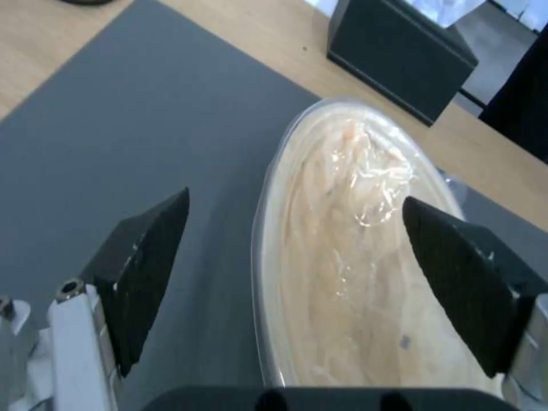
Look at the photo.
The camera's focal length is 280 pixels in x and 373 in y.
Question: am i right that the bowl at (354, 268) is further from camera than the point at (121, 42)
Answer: No

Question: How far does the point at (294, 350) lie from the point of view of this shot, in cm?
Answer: Roughly 12.0 cm

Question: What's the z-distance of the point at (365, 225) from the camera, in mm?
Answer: Roughly 223 mm

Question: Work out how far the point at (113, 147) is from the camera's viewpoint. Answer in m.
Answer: Roughly 0.205 m

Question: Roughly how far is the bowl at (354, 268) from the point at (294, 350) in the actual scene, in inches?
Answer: Roughly 4.0 in

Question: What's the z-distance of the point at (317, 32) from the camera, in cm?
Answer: Roughly 46.8 cm

